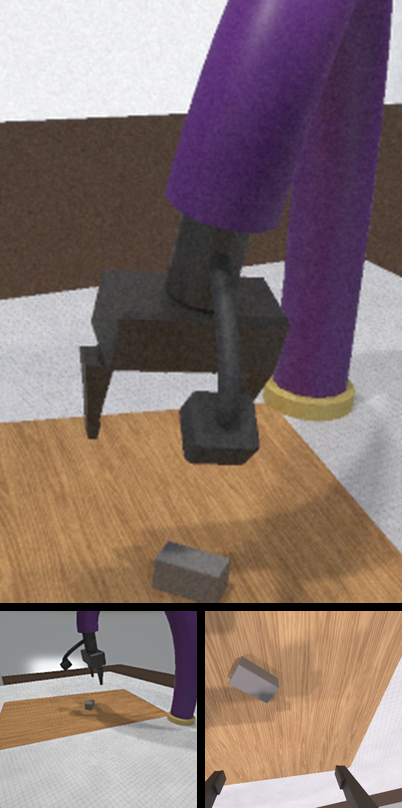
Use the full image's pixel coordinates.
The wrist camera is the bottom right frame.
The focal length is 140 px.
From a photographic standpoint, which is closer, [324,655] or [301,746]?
[324,655]

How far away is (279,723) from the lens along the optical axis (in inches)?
8.87

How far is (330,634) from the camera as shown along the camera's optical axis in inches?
6.13

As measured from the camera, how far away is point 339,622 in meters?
0.150

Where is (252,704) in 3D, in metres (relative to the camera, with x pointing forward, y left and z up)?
(0.191, 0.072, 0.008)

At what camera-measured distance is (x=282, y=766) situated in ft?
1.017

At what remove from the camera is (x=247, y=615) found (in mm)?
129

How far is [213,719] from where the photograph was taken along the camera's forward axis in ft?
0.636

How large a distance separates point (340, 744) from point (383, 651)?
0.183 meters

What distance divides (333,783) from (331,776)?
0.154ft

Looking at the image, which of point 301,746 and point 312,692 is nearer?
point 312,692

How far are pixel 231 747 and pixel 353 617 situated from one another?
10.28 inches

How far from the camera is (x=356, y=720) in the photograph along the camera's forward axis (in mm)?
256

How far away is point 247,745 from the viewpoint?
9.62 inches

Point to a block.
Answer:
(254, 681)

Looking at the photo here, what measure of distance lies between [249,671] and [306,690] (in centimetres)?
8.4

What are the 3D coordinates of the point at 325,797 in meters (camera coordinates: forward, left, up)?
(0.482, -0.074, -0.300)

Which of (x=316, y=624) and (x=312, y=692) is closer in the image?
(x=316, y=624)
